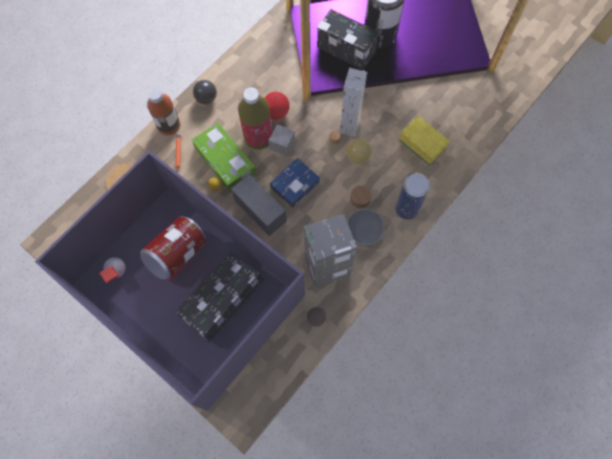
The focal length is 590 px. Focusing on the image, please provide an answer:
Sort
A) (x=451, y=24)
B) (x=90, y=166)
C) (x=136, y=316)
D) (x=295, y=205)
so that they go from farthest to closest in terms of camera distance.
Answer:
(x=90, y=166), (x=451, y=24), (x=295, y=205), (x=136, y=316)

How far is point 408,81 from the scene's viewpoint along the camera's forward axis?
1.425m

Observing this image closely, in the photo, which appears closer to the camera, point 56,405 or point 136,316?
point 136,316

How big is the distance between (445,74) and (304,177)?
437mm

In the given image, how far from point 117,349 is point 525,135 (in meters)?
1.630

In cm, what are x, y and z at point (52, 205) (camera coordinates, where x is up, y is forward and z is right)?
(8.7, 211.9, -90.6)

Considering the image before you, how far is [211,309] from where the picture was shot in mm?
1182

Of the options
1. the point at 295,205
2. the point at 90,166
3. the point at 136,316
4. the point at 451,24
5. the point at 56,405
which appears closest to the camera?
the point at 136,316

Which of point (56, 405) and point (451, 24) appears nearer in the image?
point (451, 24)

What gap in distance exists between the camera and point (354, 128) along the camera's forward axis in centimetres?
134.1

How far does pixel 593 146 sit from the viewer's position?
217.8 centimetres

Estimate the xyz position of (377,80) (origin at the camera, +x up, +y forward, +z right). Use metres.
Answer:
(0.353, 1.407, 0.169)

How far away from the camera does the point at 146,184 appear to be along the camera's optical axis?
48.95 inches

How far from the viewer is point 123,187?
1.180m

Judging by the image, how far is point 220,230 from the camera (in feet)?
4.249

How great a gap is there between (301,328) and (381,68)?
2.130ft

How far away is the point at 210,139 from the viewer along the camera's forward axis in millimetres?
1332

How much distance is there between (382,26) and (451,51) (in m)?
0.195

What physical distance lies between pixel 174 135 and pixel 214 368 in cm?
54.7

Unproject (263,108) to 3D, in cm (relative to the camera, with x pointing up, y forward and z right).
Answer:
(25.4, 124.5, -8.9)

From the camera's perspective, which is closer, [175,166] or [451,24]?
[175,166]

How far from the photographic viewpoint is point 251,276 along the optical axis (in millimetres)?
1199

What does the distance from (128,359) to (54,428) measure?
0.982 ft
